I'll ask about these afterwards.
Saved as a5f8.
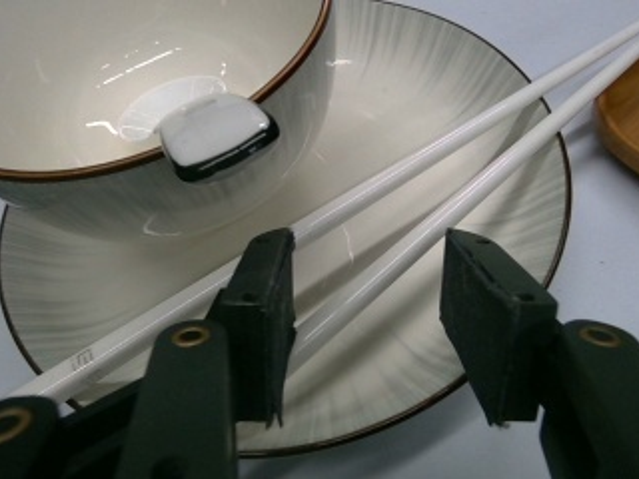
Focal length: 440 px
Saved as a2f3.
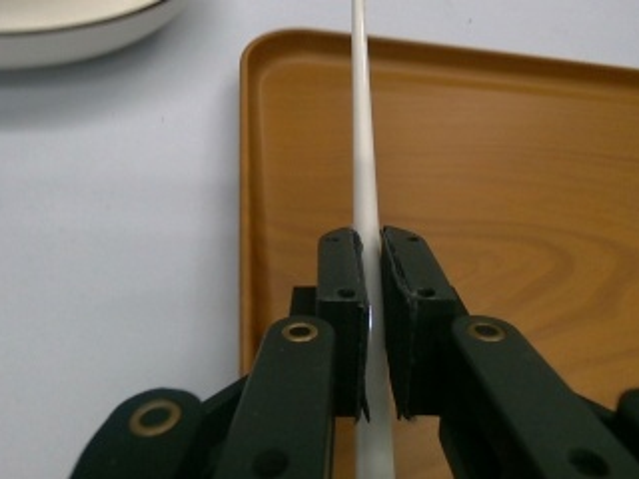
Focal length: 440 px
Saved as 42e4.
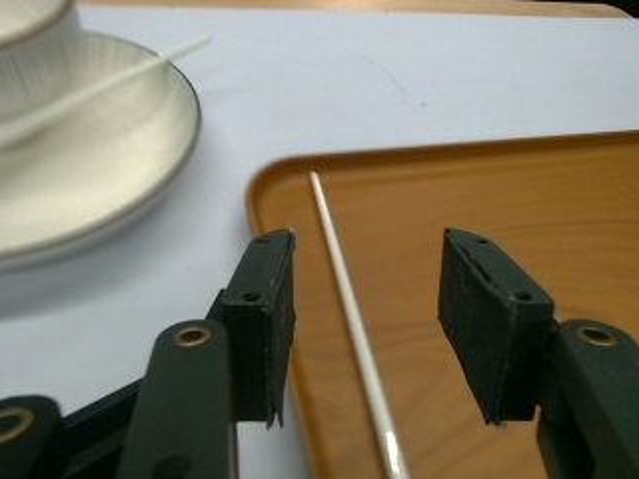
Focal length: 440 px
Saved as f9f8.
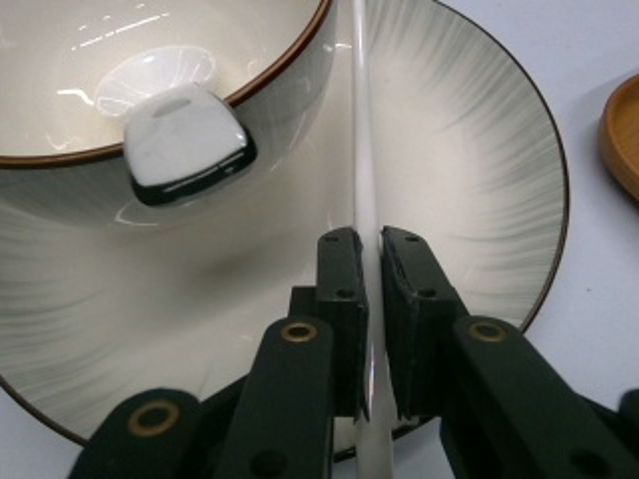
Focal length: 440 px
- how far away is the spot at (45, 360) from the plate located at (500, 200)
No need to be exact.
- 5 inches
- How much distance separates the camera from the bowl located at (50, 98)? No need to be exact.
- 5 inches
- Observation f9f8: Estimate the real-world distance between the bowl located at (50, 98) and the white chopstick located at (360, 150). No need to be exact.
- 4 inches
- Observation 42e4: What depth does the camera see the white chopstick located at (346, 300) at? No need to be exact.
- 8 inches
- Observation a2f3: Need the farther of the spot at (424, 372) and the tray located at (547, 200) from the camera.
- the tray located at (547, 200)
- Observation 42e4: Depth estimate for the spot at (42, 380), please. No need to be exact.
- 6 inches
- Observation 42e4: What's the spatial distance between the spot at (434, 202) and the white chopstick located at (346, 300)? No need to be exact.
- 3 inches
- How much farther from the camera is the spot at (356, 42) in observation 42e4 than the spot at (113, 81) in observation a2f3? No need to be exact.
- 7 inches
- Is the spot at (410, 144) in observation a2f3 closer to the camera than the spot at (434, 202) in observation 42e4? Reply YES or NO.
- YES
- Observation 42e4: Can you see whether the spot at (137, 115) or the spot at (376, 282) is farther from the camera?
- the spot at (137, 115)
